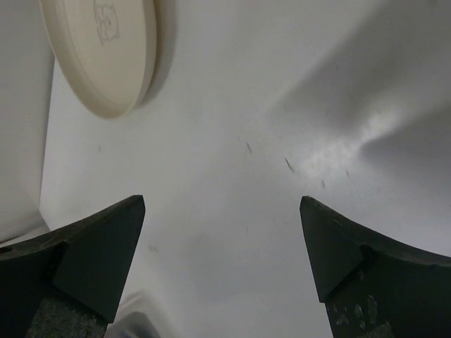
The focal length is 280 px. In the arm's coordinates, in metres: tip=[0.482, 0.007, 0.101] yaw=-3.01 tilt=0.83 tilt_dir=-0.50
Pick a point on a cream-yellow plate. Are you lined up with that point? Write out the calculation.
Cream-yellow plate: pixel (102, 39)
Where the gripper would land if lowered vertically: (294, 161)
Offset right in the picture ≈ -0.241 m
Offset up in the picture ≈ 0.083 m
Picture right, in the arm's axes = (cos(yaw), sin(yaw)) = (cos(-3.01), sin(-3.01)) = (-0.991, -0.131)
Picture up, in the arm's axes = (-sin(yaw), cos(yaw)) = (0.131, -0.991)
Move = offset right · picture right + offset up · picture up = -0.241 · (-0.991, -0.131) + 0.083 · (0.131, -0.991) = (0.250, -0.051) m
Target = tip + move = (0.482, 0.007) + (0.250, -0.051) = (0.732, -0.044) m
Distance to move = √(0.250² + (-0.051)²) = 0.255 m
Lined up (within 0.02 m)? 0.255 ≥ 0.02, so no
